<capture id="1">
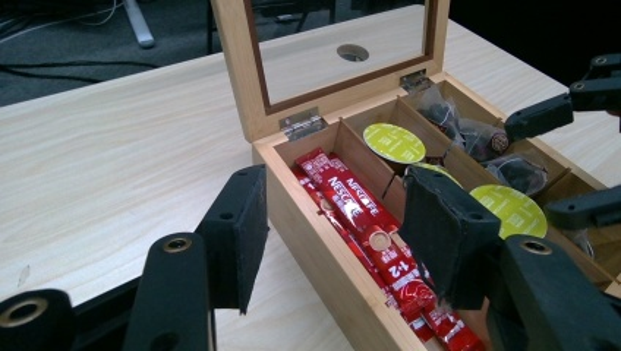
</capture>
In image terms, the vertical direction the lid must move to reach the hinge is down.
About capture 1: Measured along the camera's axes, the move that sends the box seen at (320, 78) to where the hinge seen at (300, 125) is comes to 0.6 inches left, 1.6 inches down and 0.2 inches back.
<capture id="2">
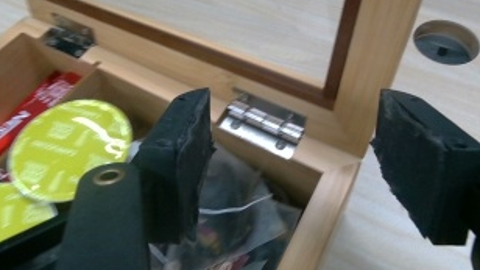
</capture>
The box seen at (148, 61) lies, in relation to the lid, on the left side of it in the image.
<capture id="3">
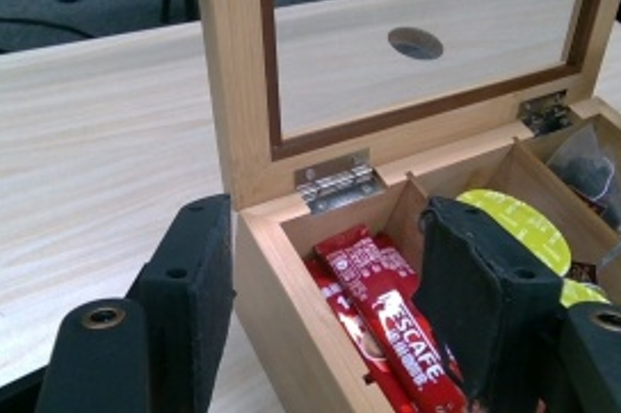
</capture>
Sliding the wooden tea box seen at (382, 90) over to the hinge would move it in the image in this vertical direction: down.
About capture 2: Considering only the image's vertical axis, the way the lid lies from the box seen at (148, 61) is up.
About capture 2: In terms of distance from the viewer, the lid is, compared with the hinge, farther.
